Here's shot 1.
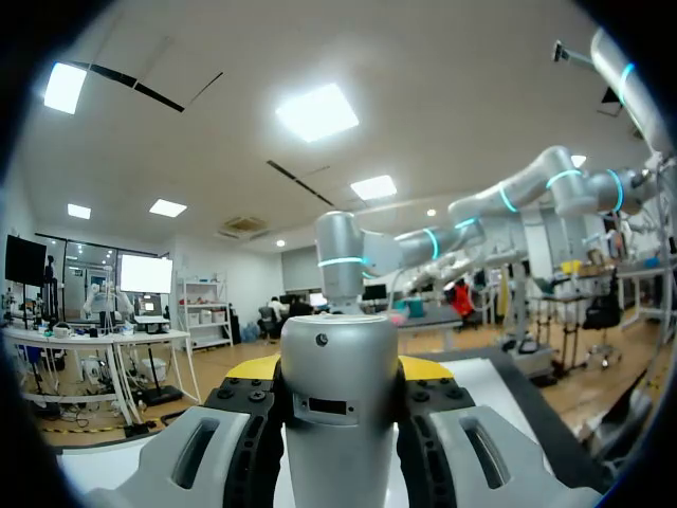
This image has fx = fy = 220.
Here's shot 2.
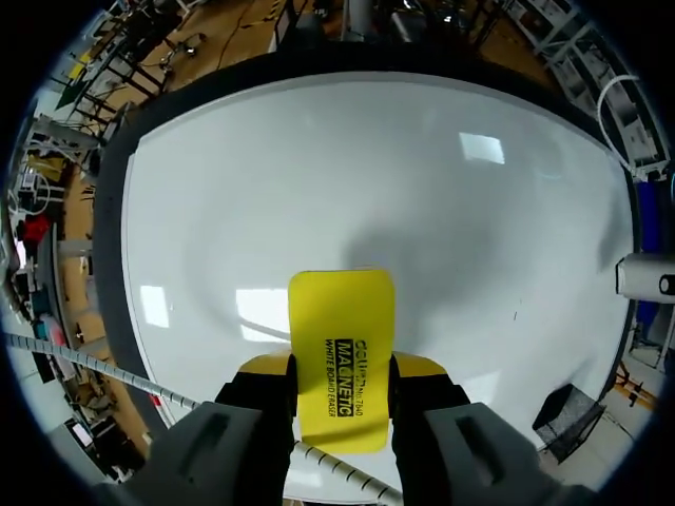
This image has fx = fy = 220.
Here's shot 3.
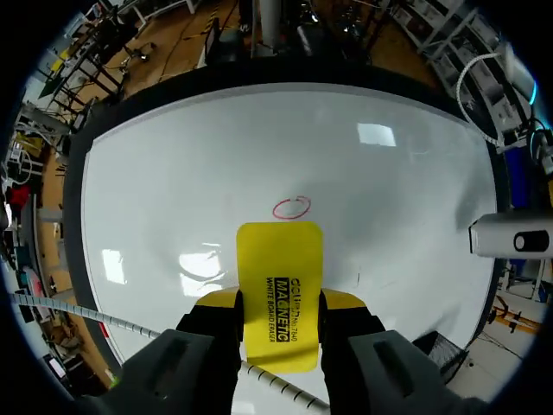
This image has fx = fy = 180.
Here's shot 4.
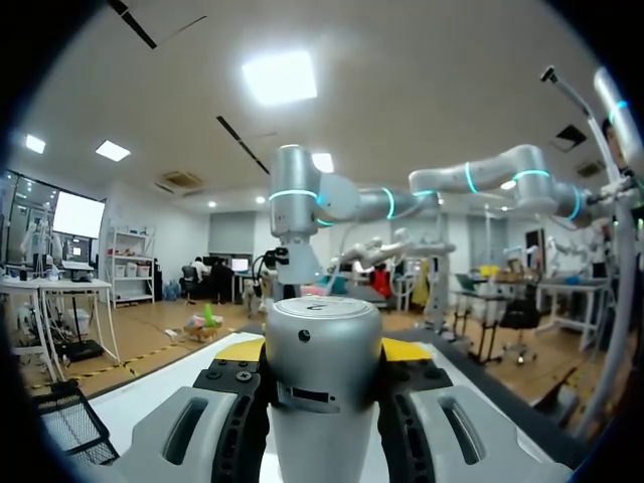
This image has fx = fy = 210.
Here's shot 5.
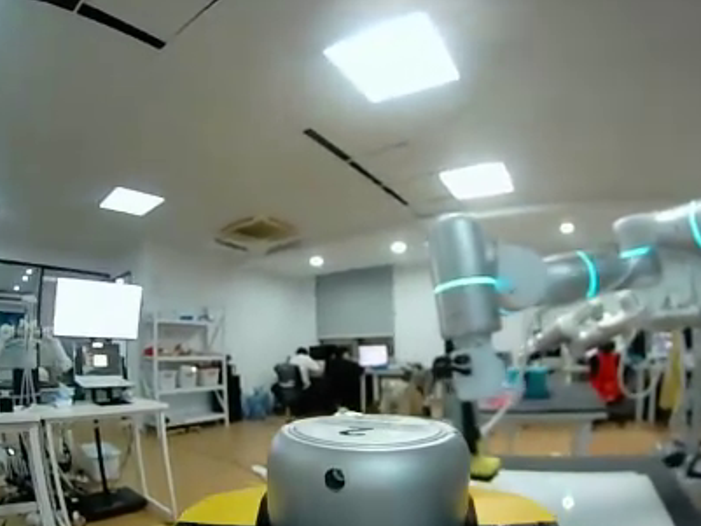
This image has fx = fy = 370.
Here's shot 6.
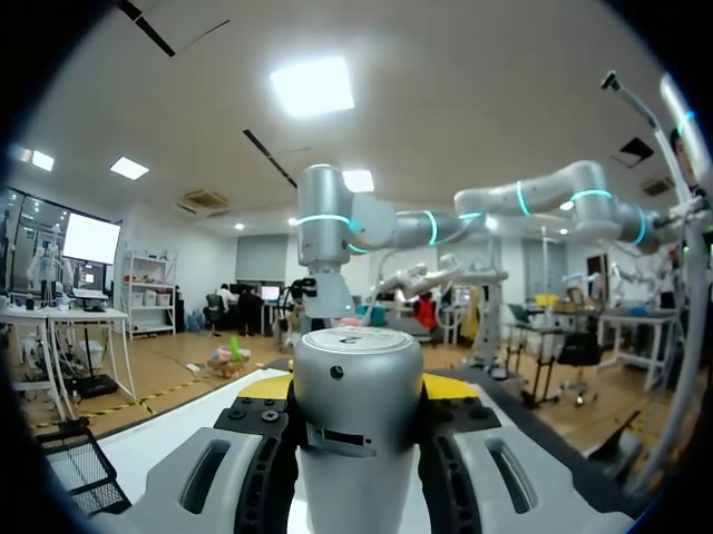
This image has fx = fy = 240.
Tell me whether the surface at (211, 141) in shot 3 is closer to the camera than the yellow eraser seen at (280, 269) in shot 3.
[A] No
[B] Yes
A

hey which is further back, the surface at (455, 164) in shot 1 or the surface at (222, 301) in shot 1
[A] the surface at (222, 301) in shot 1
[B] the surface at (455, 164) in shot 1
A

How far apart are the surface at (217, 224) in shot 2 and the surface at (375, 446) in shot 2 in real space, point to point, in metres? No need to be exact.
0.2m.

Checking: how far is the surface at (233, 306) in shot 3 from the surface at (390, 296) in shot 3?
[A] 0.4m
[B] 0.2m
B

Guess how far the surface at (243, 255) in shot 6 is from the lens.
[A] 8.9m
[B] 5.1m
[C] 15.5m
B

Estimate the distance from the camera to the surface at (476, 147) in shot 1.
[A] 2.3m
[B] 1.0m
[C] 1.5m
A

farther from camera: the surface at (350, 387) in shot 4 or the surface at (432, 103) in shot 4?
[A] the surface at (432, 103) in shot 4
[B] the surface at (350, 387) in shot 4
A

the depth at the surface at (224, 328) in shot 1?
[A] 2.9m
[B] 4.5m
B

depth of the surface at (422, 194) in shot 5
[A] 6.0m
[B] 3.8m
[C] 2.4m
B

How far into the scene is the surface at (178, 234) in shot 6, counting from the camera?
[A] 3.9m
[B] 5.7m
A

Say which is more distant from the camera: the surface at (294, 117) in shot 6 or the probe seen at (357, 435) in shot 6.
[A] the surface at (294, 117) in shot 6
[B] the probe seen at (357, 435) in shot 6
A

